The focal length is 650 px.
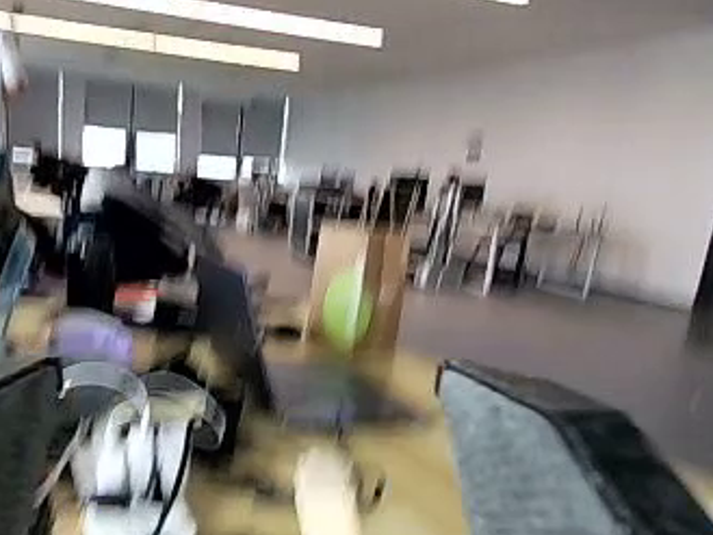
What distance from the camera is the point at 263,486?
77.0 centimetres

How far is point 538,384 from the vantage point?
8.8 cm

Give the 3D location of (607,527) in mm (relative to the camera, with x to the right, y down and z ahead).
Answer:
(22, 23, 61)

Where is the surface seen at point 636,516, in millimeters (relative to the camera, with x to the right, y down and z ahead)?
(25, 22, 61)

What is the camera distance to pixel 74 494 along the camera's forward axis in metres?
0.611

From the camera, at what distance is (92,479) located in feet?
1.992

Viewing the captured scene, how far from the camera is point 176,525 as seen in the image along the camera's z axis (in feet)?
1.901

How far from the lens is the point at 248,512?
69.7 cm

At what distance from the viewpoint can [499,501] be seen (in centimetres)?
8.1

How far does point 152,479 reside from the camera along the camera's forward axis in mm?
590

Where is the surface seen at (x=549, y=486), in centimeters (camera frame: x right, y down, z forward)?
(2.0, 2.3, 7.0)

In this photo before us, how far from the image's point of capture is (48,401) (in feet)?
0.291
